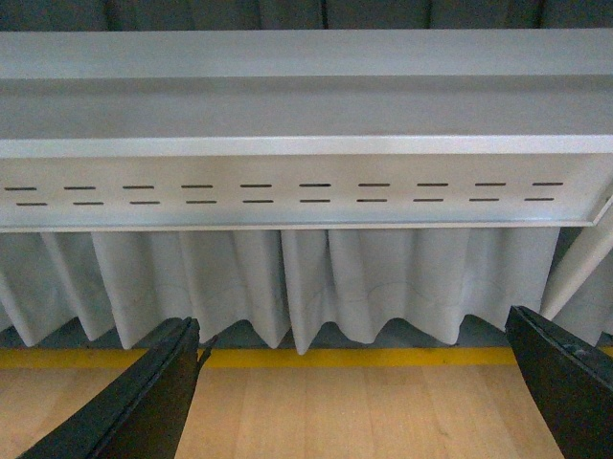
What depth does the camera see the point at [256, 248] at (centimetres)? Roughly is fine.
The point at [256, 248] appears at a camera distance of 71 centimetres.
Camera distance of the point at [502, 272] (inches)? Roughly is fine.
The distance from the camera to the point at [502, 272] is 29 inches.
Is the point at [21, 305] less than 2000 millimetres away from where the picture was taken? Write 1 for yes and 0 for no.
1
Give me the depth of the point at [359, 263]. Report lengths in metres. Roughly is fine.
From the lens, the point at [359, 263] is about 0.72 metres away.
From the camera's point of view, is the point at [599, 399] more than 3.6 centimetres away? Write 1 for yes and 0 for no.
1
